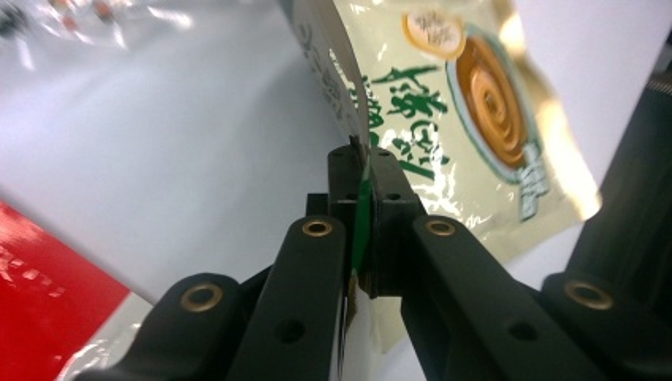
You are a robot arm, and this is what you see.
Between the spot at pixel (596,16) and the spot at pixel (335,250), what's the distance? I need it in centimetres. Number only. 24.4
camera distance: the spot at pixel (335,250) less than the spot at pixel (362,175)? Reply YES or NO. YES.
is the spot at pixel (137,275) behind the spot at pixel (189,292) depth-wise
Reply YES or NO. YES.
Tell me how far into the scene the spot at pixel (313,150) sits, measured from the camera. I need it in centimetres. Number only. 14.3
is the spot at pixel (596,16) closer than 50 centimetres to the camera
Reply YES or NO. YES.
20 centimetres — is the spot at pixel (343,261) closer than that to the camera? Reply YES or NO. YES.
